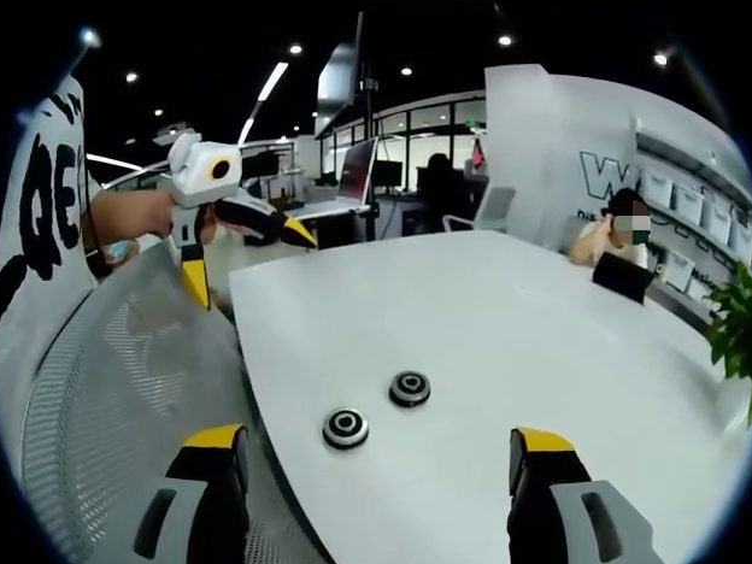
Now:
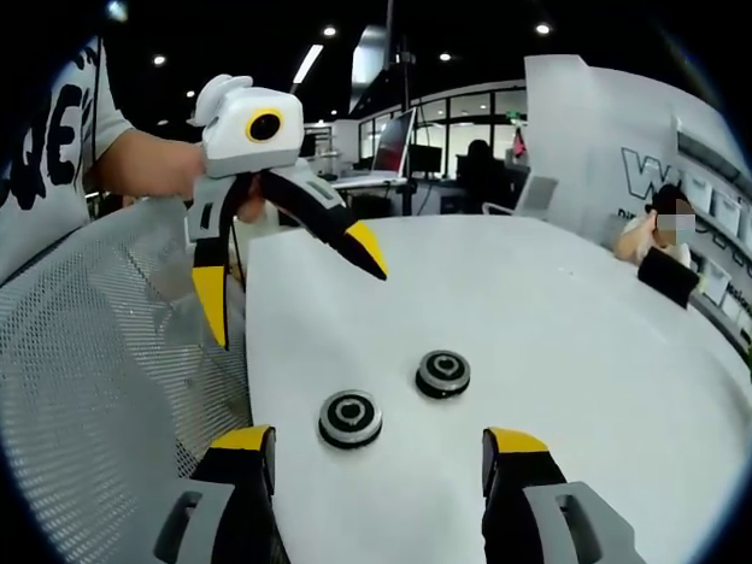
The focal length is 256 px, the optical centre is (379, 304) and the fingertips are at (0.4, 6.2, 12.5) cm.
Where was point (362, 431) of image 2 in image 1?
[355, 435]
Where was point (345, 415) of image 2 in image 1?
[341, 425]
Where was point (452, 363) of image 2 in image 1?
[416, 380]
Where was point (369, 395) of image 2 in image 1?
[357, 410]
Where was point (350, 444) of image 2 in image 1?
[347, 445]
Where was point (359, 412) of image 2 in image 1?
[352, 422]
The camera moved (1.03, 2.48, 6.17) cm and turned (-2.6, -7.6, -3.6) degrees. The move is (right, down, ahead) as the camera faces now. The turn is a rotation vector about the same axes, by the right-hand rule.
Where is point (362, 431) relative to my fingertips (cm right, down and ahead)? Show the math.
Same point in image 1: (355, 435)
Lens distortion: too large to triangulate
Estimated depth: about 14.7 cm
Right of the camera: about -1.1 cm
Down from the camera: about 8.0 cm
From the fingertips = (right, down, depth) - fingertips = (-1.1, 8.0, 14.7) - (0.4, 6.2, 12.5) = (-1.5, 1.8, 2.2) cm
Between the fingers? no
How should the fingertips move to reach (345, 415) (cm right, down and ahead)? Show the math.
Same point in image 1: (341, 425)
Lens distortion: too large to triangulate
Estimated depth: about 15.5 cm
Right of the camera: about -2.3 cm
Down from the camera: about 7.3 cm
From the fingertips = (right, down, depth) - fingertips = (-2.3, 7.3, 15.5) - (0.4, 6.2, 12.5) = (-2.7, 1.1, 3.0) cm
Between the fingers? no
